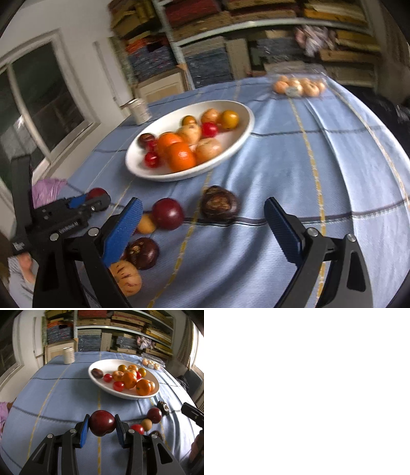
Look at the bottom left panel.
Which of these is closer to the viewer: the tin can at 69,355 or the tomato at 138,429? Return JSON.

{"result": "tomato"}

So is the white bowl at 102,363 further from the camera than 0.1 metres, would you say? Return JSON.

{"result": true}

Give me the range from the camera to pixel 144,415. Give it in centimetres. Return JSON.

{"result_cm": 17.5}

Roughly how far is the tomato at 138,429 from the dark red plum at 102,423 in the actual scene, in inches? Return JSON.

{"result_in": 2.9}

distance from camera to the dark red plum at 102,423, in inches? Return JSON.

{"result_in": 3.8}

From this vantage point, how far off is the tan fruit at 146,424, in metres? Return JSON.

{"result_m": 0.134}

